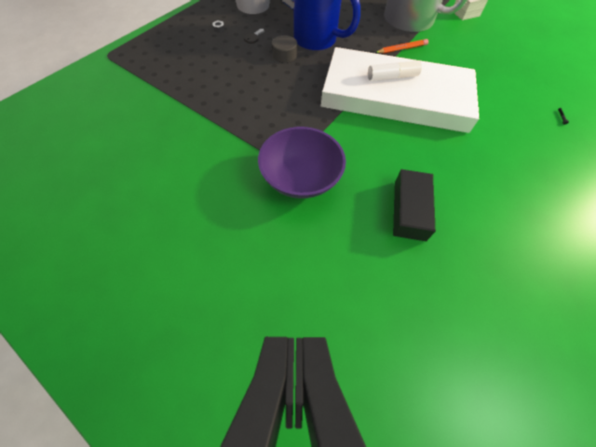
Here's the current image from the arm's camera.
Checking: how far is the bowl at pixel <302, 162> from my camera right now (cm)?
36 cm
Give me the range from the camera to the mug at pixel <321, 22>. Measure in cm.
43 cm
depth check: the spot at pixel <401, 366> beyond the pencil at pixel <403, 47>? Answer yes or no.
no
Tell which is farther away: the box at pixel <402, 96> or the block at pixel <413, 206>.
the box
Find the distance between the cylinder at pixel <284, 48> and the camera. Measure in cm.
43 cm
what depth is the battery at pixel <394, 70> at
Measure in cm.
39 cm
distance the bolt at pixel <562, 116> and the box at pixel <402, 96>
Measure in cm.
22 cm
